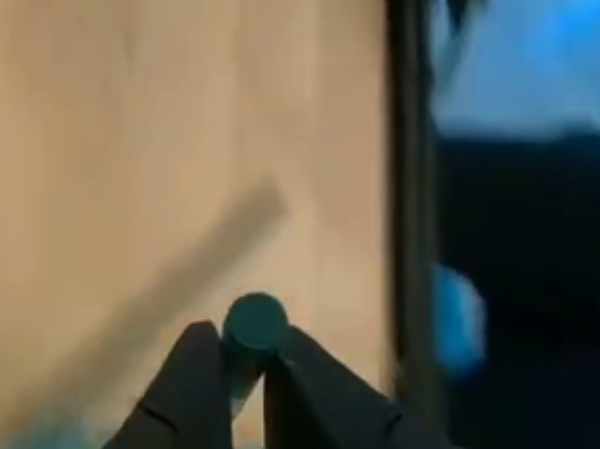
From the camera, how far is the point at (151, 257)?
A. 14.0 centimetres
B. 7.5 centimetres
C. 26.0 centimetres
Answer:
C
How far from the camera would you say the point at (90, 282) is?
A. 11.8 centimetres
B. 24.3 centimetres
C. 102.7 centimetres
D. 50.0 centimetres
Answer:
B
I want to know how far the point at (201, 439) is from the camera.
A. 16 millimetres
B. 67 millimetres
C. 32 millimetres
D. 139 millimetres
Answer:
B
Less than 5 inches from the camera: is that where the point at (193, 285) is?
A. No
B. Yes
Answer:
A
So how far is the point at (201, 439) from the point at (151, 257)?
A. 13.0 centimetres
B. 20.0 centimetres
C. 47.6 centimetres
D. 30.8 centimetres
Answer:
B
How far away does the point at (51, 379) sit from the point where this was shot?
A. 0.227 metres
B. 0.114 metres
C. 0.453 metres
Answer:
A
